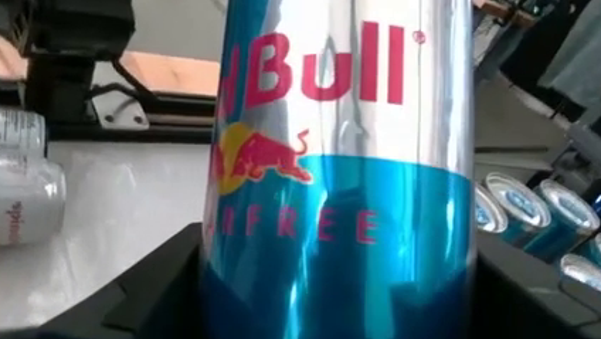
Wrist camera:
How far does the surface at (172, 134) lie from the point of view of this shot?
approximately 19.2 in
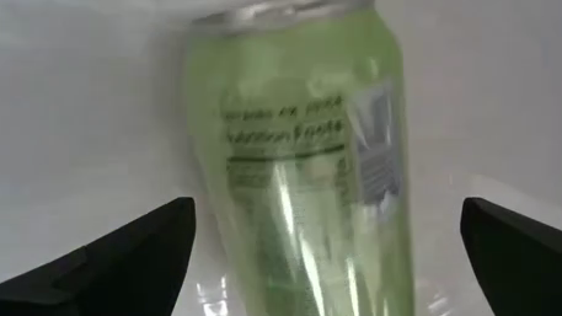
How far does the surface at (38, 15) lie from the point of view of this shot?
approximately 4.5 in
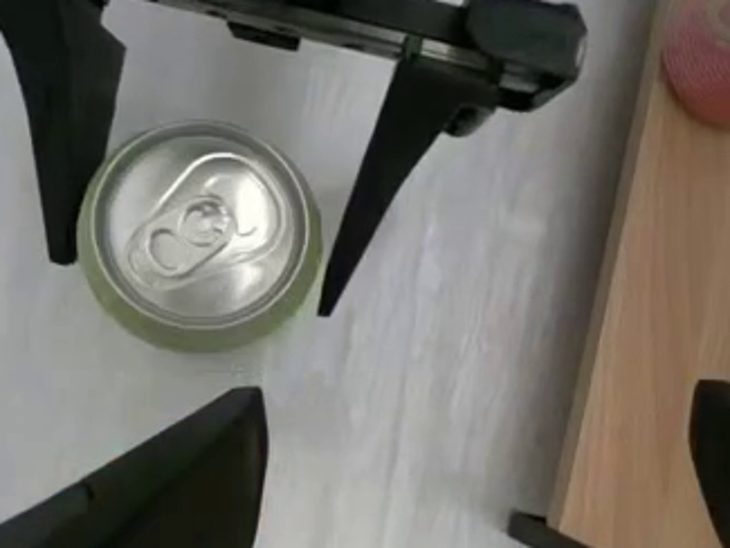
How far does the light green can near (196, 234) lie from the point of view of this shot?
approximately 7.9 in
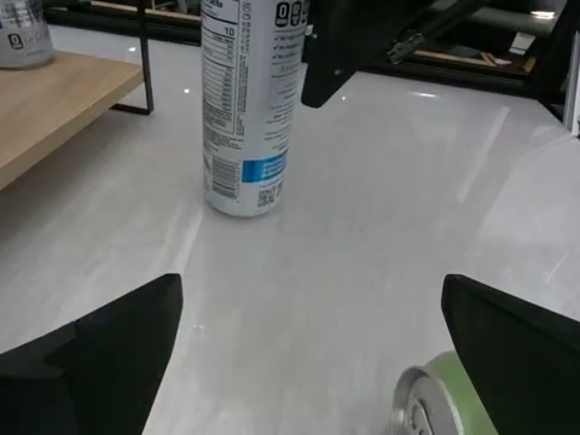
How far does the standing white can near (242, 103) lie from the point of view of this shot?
approximately 8.2 in
